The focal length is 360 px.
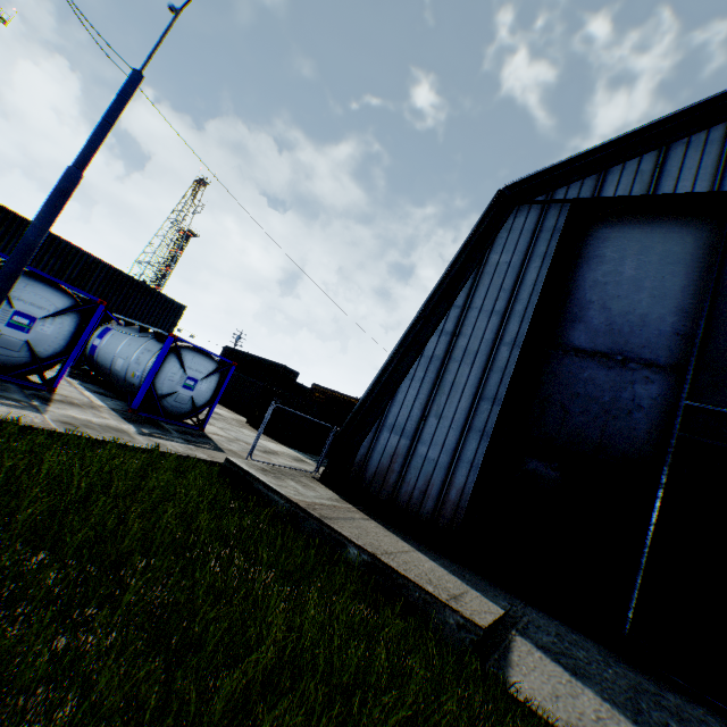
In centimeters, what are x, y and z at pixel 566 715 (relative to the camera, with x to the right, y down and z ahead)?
(265, 460, 476)

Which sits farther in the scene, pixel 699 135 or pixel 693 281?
pixel 699 135

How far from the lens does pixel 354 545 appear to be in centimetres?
674

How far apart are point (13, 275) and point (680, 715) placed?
1362 centimetres

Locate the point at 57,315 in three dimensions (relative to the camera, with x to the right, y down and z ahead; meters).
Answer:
(-8.72, -1.38, 10.36)

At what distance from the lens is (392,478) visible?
34.4 feet

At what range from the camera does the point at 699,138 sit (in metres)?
9.68

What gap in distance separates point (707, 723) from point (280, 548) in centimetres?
687

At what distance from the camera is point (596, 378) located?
30.3 ft

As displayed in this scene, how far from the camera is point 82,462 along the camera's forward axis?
5.91 m

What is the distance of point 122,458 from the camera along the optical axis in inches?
288

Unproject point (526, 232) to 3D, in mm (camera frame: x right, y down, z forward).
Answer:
(5048, -4063, 11258)

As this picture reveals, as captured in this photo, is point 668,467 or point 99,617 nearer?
point 99,617

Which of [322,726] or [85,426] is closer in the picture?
[322,726]

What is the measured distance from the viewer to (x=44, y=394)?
9930 mm

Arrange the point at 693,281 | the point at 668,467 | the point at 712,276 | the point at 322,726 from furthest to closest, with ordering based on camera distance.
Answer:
the point at 693,281, the point at 712,276, the point at 668,467, the point at 322,726

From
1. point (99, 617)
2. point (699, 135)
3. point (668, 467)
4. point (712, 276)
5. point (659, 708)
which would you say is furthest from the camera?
point (699, 135)

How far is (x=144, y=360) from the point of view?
13.3m

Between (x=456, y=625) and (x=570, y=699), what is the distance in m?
1.70

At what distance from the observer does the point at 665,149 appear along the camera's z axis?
32.9ft

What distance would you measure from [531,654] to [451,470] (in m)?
4.37

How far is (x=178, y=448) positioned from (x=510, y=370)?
31.2 feet

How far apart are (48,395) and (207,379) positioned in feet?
16.6
